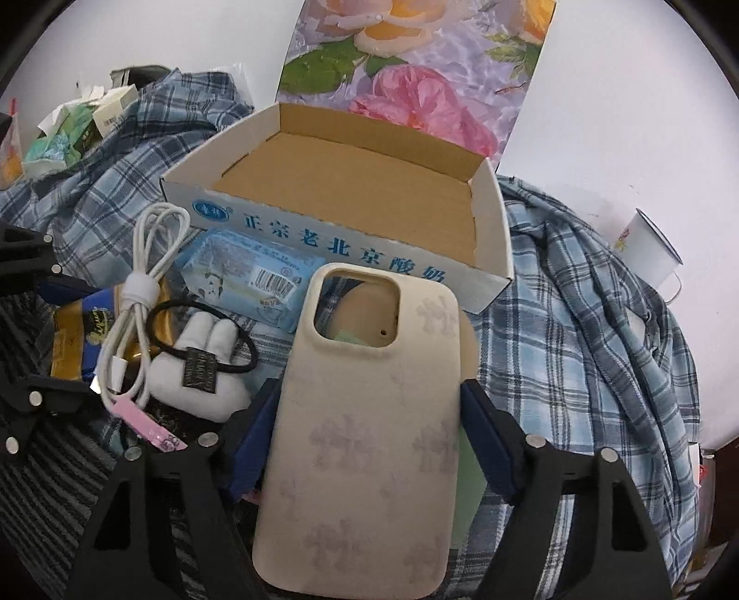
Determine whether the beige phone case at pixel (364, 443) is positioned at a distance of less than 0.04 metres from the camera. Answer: no
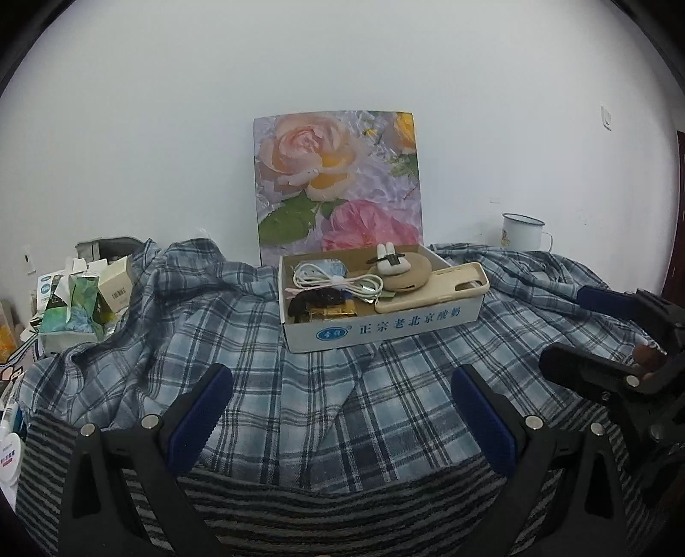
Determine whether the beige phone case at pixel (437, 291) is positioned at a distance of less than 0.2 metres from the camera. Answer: no
